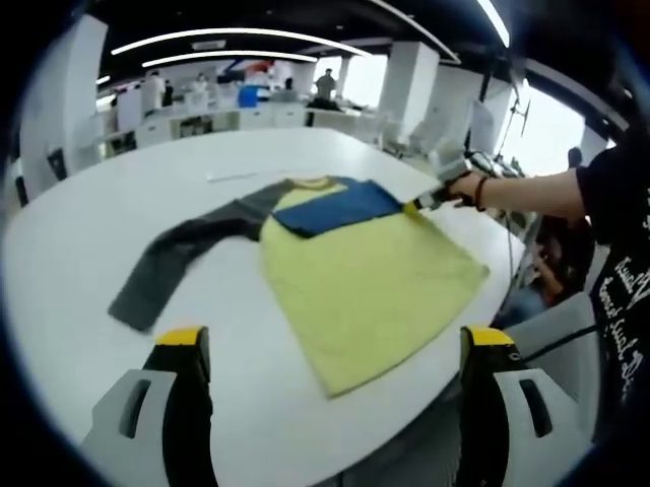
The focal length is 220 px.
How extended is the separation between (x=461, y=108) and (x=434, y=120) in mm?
786

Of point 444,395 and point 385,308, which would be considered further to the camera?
point 385,308

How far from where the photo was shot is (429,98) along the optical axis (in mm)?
3636

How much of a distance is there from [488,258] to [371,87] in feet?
18.937

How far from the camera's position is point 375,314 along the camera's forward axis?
24.9 cm

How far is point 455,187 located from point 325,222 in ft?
0.835

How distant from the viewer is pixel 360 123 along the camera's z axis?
2379 millimetres

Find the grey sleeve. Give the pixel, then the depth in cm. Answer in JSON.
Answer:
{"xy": [173, 269], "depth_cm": 23.8}

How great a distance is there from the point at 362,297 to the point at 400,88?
4651 mm

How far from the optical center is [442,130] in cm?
407.7

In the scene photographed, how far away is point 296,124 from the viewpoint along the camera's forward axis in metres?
2.296

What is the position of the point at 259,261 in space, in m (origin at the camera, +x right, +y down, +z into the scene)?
(-0.103, 0.031, 0.287)

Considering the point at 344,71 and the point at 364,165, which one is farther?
the point at 344,71

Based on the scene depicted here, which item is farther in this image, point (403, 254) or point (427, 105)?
point (427, 105)

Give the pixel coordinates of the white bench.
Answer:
(91, 233)

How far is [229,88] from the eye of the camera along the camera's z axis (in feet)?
5.599

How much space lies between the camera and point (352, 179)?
1.853ft

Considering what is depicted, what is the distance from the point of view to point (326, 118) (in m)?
2.917

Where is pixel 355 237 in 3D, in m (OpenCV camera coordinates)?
(0.038, -0.001, 0.363)

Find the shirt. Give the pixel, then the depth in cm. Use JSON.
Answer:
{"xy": [376, 274], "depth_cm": 30.4}
